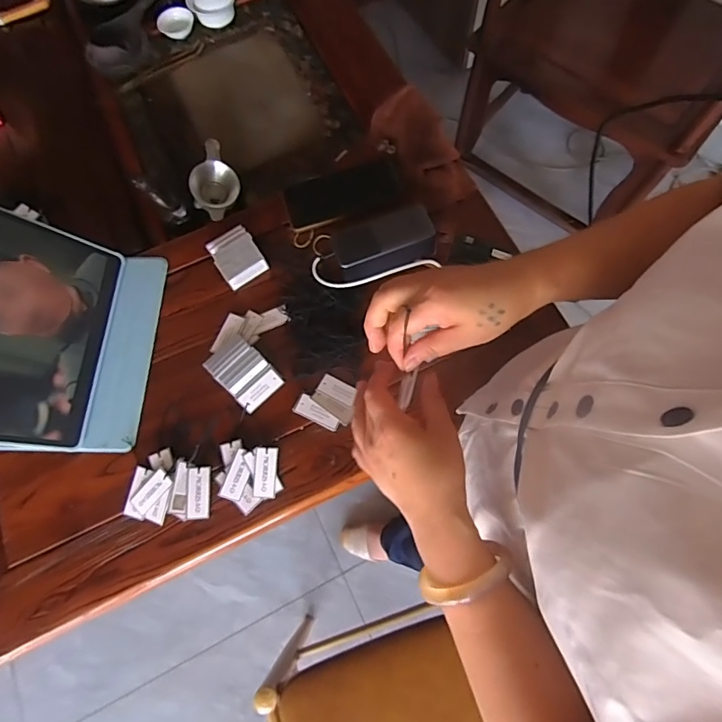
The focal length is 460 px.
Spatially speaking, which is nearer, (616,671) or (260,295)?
(616,671)

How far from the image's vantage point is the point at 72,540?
0.57m

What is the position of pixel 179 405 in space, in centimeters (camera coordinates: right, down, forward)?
(-23.0, 5.5, 59.0)

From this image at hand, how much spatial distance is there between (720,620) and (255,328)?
54.4 cm

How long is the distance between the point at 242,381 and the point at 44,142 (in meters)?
0.63

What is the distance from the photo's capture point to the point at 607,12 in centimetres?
119.2

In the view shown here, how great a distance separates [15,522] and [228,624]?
829 mm

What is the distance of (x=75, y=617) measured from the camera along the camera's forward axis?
0.55 metres

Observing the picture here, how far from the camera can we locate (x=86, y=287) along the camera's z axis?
61.7 centimetres

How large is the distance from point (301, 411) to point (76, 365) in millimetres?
296

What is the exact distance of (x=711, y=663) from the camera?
0.17 metres

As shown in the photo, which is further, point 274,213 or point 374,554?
point 374,554

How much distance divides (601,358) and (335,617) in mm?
1171

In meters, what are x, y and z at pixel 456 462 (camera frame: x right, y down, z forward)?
(0.071, 0.074, 0.347)

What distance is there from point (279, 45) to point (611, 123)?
787 millimetres

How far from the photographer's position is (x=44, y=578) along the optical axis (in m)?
0.56

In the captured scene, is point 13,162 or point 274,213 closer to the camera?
point 274,213

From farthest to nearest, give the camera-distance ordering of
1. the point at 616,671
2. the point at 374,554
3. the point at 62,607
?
the point at 374,554, the point at 62,607, the point at 616,671

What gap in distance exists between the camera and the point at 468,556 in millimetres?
316

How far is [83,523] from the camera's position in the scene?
22.72 inches

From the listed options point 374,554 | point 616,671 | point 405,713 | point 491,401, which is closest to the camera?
point 616,671

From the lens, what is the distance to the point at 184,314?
0.64 m

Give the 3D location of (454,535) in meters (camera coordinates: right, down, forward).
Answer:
(0.063, 0.117, 0.319)
